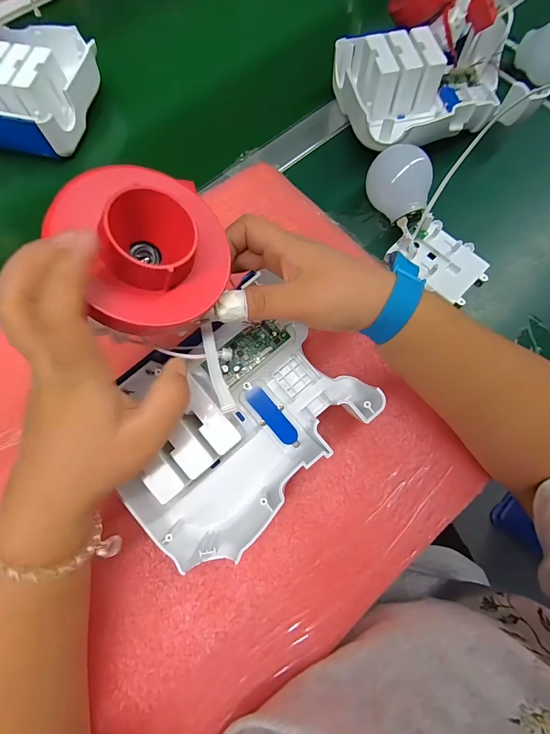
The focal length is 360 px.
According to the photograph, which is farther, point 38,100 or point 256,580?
point 38,100

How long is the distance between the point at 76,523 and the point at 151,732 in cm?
17.3

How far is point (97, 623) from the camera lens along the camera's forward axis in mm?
262

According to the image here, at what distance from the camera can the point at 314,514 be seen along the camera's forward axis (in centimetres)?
28.2

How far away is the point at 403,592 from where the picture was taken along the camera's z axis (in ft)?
1.148

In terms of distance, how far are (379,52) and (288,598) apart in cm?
49.5

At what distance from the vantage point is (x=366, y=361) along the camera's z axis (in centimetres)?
32.1

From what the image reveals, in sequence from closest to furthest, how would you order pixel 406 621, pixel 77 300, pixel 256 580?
pixel 77 300 < pixel 406 621 < pixel 256 580

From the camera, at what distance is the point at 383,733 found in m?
0.186

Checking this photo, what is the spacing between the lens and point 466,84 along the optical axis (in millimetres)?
422

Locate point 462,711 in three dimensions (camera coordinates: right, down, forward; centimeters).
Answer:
(9.3, 17.1, 18.0)

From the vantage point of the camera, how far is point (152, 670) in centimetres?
25.2

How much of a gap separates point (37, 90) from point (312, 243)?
14.29 inches

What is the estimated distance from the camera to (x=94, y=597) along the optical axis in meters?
0.267

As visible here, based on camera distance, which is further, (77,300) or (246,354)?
(246,354)

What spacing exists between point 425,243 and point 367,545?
281 mm

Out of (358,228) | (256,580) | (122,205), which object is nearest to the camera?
(122,205)

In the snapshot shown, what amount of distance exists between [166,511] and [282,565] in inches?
3.75

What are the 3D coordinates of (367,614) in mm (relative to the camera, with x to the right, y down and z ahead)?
(66, 179, 262)

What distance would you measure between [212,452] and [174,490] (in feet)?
0.110

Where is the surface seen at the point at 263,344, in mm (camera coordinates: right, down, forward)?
(-10, -19, 300)

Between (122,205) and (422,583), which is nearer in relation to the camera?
(122,205)

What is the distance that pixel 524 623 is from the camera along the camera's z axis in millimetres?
232
